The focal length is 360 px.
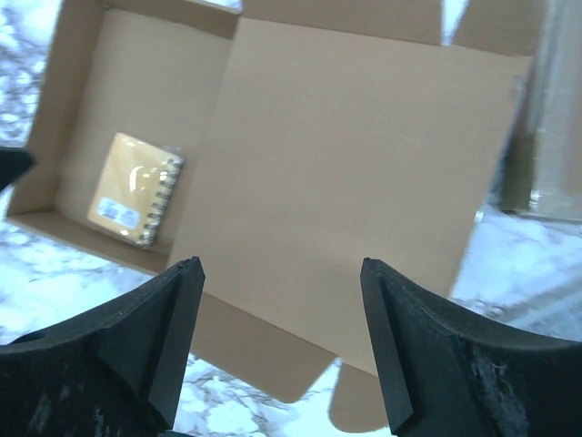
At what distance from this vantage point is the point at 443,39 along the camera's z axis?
0.272m

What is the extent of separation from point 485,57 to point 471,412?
0.279 meters

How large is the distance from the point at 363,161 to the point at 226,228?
13.3 centimetres

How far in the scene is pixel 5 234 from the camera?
17.01 inches

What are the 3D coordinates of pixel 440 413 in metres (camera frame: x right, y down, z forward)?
(0.030, 0.039, 0.071)

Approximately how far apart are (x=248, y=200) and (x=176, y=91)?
17.5 cm

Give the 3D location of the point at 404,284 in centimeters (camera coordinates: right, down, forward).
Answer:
(3.3, 1.9, 10.8)

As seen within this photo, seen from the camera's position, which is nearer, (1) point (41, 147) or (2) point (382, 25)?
(2) point (382, 25)

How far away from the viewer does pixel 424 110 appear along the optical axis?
0.278m

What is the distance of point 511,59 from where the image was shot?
25.7cm

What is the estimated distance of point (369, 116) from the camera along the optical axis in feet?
0.951

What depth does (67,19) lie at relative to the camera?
0.355 metres

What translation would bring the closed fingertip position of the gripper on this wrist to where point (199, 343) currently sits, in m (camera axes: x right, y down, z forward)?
(-0.065, 0.072, 0.117)

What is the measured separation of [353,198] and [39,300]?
1.314 ft

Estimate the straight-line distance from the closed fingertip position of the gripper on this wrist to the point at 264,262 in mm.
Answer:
164

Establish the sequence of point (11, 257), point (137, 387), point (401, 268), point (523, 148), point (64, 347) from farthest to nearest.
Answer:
point (11, 257), point (523, 148), point (401, 268), point (137, 387), point (64, 347)

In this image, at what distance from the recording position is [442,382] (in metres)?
0.069

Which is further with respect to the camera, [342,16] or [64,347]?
[342,16]

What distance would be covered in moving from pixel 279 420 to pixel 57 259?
32.1cm

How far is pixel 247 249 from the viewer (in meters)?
0.316

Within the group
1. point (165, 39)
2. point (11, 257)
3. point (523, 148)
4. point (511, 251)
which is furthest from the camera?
point (11, 257)

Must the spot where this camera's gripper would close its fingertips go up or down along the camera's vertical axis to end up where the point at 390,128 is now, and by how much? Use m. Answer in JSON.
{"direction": "up", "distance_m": 0.093}

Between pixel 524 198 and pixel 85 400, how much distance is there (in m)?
0.341

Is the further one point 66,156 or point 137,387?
point 66,156

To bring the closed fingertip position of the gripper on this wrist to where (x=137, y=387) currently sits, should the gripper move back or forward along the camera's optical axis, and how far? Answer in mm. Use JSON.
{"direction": "back", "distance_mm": 59}

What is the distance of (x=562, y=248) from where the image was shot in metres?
0.349

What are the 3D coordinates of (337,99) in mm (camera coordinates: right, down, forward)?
(37, -101, 297)
